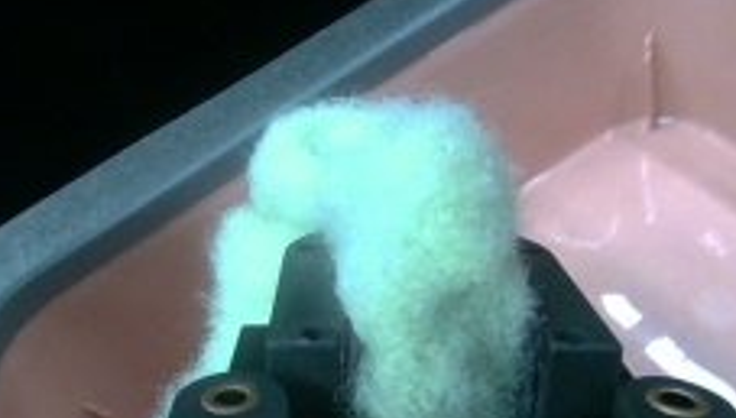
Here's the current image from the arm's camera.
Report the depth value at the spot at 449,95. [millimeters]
around 240 mm
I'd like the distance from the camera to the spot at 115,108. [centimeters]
around 115.0 cm
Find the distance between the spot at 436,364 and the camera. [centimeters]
around 7.9 cm
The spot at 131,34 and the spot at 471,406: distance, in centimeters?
around 112.1 cm
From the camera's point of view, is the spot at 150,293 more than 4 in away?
yes
